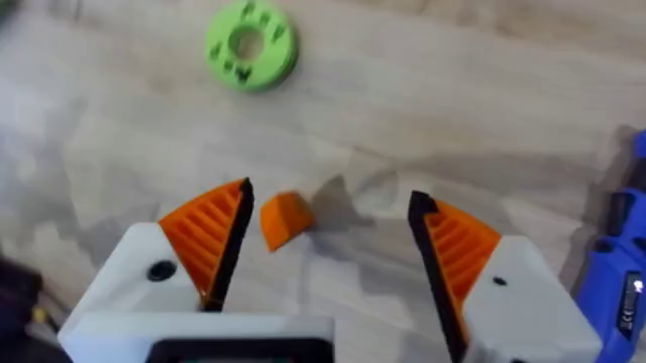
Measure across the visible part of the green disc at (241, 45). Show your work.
True size ≈ 8.8 cm
Edge pixels: (206, 51), (295, 38)
Apparent size = sqrt((295 - 206)^2 + (51 - 38)^2) = 90 px
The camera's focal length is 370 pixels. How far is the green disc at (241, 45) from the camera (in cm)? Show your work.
Distance from the camera = focal length * true size / apparent size = 370 * 8.8 / 90 = 36.2 cm
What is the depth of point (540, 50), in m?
0.317
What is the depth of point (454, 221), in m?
0.189
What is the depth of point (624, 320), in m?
0.268
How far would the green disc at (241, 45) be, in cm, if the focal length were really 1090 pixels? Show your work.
Distance from the camera = focal length * true size / apparent size = 1090 * 8.8 / 90 = 106.6 cm
